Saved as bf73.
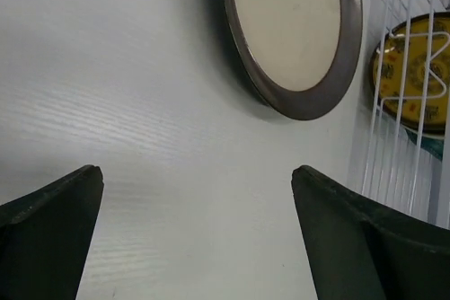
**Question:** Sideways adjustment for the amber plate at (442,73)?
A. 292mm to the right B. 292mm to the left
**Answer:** A. 292mm to the right

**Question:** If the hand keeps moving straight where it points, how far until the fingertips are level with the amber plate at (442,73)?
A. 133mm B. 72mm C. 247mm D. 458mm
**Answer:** C. 247mm

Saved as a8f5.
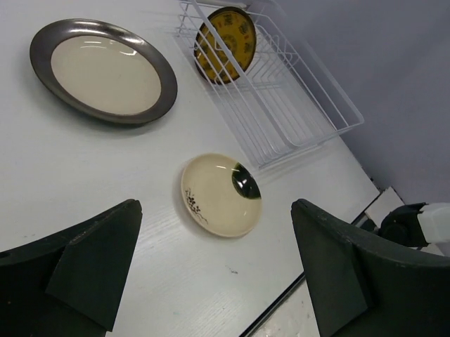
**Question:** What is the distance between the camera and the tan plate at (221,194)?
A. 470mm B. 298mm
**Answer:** A. 470mm

